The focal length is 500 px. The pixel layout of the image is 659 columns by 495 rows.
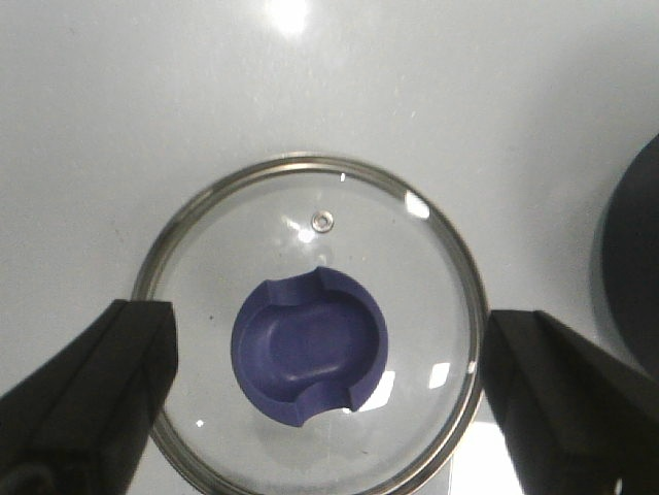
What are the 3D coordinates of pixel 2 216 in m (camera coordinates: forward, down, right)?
(0.250, -0.004, -0.161)

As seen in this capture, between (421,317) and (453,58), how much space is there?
0.440ft

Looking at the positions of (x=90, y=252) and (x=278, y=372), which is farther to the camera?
(x=90, y=252)

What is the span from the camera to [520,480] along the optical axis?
85 millimetres

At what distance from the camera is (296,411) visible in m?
0.191

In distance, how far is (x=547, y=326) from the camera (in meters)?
0.097

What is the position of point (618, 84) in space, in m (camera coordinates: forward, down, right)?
(0.266, -0.073, 0.150)

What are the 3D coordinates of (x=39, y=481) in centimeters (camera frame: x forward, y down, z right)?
(6.4, 3.2, -3.6)

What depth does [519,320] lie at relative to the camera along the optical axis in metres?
0.101

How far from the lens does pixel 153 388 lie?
0.299 feet

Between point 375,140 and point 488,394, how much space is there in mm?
175

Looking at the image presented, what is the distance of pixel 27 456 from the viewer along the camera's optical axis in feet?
0.214

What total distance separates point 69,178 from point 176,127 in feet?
0.190

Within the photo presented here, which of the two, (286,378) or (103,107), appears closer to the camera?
(286,378)

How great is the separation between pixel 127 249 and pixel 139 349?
0.577ft

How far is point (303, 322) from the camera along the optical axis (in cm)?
19.8

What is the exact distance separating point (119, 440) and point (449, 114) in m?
0.226

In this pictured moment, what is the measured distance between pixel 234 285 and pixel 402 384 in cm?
9.6

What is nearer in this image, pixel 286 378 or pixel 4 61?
pixel 286 378

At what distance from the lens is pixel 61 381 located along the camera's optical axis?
0.080 metres

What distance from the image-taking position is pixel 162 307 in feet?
0.332
